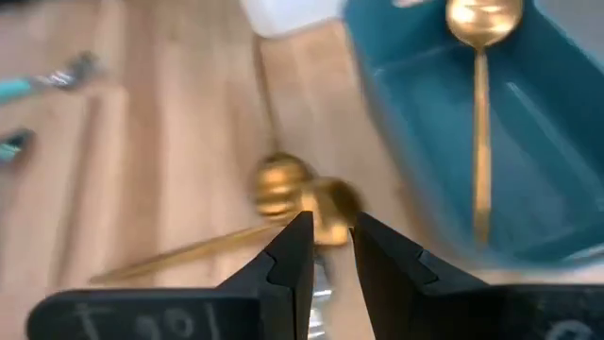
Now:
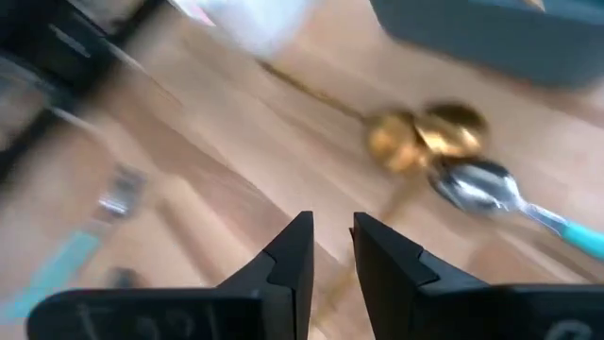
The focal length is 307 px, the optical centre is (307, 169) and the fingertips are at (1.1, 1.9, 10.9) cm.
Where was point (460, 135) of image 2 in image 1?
[331, 223]
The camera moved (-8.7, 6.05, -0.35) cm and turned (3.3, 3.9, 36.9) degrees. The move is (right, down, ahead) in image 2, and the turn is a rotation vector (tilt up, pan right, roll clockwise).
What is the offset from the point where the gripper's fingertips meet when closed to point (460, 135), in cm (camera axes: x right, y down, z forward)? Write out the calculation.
Same point in image 1: (331, 223)
Lens distortion: small
Corrected for the turn = (331, 223) rotated by (-3.3, -3.9, -36.9) degrees = (345, 221)
Parallax in x = 345 - 460 = -115 px
Pixels from centre = 345 - 307 = 38 px
Depth = (focal length * move right - pixels from centre * move ahead) / parallax = (307 * (-8.7) - 38 * (-0.35)) / (-115) = (-2670.9 - (-13.3)) / (-115) = -2657.6 / (-115) = 23.1 cm
Right of the camera = (x - centre x) * depth / focal length = (460 - 307) * 23.1 / 307 = 11.5 cm
Down from the camera = (y - centre y) * depth / focal length = (135 - 169) * 23.1 / 307 = -2.6 cm
From the fingertips = (right, down, depth) - fingertips = (11.5, -2.6, 23.1) - (1.1, 1.9, 10.9) = (10.4, -4.5, 12.2) cm
Is that point where the fingertips would close? no
